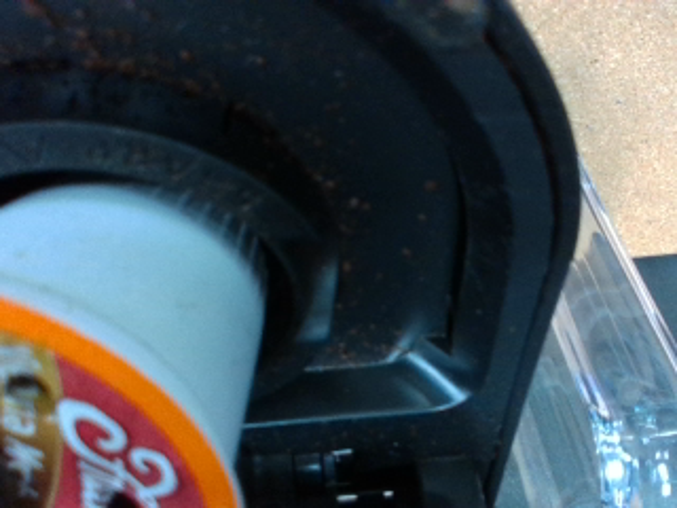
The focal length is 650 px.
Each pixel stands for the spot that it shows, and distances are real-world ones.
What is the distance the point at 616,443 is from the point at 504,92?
0.409 ft

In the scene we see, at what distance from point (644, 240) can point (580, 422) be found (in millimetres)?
374

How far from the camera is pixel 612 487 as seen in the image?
15.7 centimetres

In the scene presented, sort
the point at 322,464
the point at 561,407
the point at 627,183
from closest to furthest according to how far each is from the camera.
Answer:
the point at 322,464 < the point at 561,407 < the point at 627,183

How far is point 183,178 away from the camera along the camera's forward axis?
0.069 metres

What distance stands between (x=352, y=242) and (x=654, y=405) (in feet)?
0.364

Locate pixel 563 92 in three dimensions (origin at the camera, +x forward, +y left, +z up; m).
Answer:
(0.392, -0.129, 0.097)

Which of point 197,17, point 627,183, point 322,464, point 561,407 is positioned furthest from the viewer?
point 627,183

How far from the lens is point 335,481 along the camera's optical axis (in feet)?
0.403

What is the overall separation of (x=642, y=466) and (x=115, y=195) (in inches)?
5.56

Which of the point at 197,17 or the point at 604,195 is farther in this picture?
the point at 604,195

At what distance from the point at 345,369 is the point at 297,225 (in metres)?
0.044

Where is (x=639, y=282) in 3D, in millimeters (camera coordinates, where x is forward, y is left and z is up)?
(181, -81, -8)

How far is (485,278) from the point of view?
0.088 m

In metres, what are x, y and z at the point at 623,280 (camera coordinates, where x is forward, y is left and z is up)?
(0.182, -0.076, -0.008)

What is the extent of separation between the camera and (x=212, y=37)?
0.217 ft

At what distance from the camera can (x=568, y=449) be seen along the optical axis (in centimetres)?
17.3

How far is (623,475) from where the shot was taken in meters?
0.157

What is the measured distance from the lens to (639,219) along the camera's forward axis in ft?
1.572

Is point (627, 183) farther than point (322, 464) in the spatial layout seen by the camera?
Yes

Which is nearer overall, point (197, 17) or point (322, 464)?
point (197, 17)

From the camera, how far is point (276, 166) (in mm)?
74

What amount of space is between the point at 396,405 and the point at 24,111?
0.239 ft
